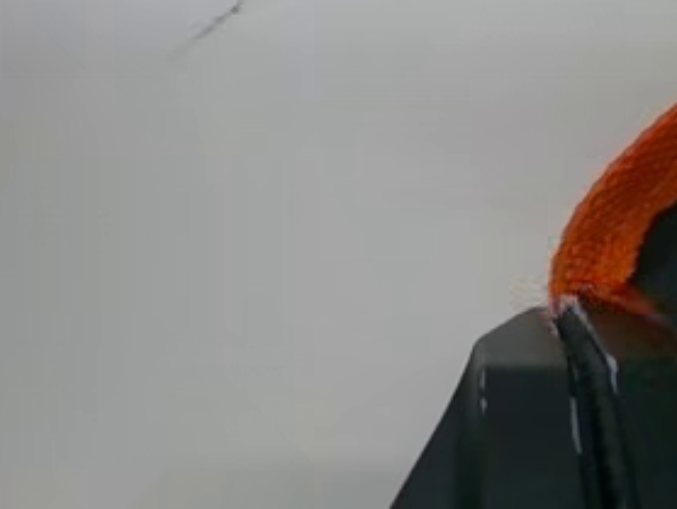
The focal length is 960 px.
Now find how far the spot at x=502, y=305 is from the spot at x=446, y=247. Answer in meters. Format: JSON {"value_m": 0.010}
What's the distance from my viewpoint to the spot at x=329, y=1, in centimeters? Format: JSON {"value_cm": 13.6}
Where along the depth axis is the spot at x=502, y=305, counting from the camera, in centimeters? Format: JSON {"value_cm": 9.5}
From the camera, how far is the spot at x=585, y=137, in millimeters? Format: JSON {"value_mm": 104}
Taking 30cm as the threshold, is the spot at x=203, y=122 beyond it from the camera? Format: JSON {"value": false}
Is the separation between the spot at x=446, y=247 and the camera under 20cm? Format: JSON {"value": true}
